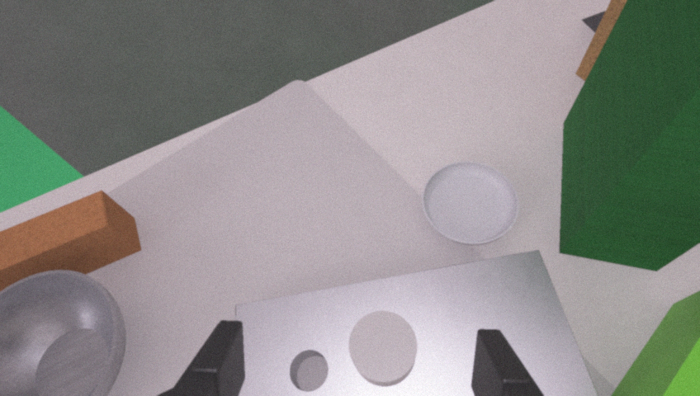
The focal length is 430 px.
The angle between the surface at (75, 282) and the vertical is 18 deg.
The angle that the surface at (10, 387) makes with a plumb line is 48 deg.
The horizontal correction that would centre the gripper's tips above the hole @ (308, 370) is 3cm.
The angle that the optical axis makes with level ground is 60 deg.
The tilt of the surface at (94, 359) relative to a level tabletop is 0 deg.
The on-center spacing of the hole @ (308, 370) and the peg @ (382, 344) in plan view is 4cm.
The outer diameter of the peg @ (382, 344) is 3cm.
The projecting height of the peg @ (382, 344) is 2cm.
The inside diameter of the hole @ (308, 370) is 2cm.
